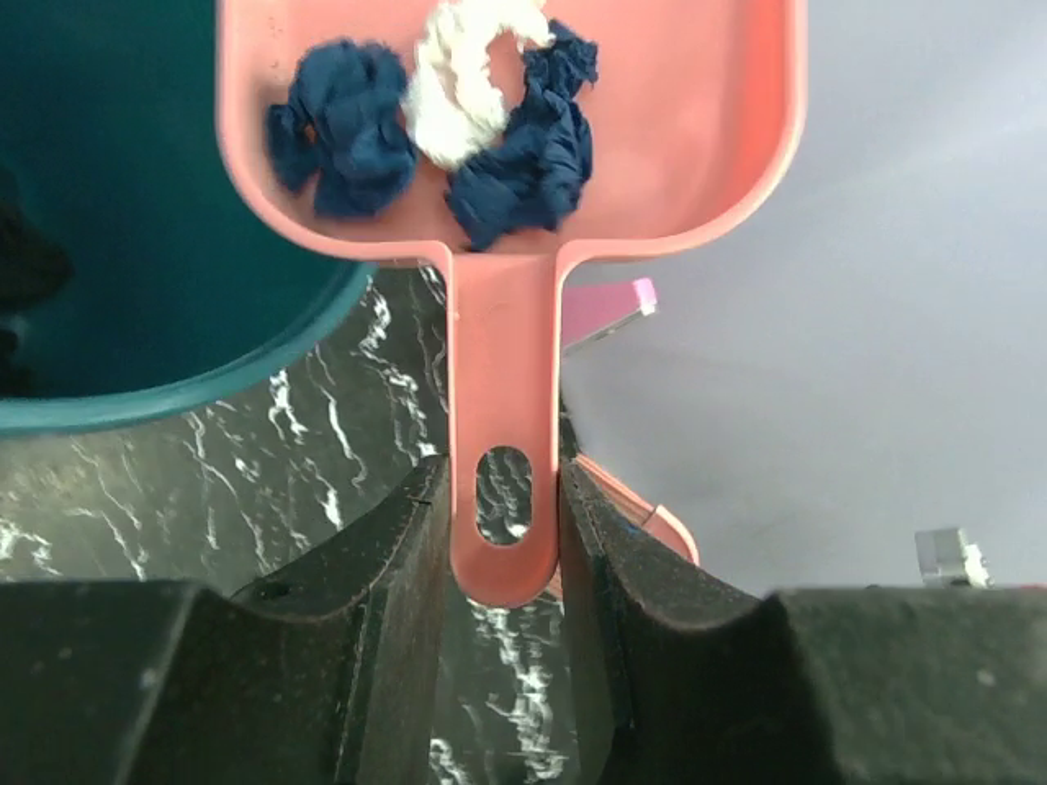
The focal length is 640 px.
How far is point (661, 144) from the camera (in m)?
0.164
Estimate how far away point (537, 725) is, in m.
0.643
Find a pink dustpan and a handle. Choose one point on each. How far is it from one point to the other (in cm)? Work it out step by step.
Pink dustpan: pixel (696, 105), depth ≈ 16.3 cm
Handle: pixel (503, 298), depth ≈ 14.2 cm
Offset across the image ≈ 7.2 cm
Depth offset = 16.3 - 14.2 = 2.1 cm
Distance = √(offset across the image² + depth offset²) = √(7.2² + 2.1²) = 7.5 cm
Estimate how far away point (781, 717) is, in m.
0.034
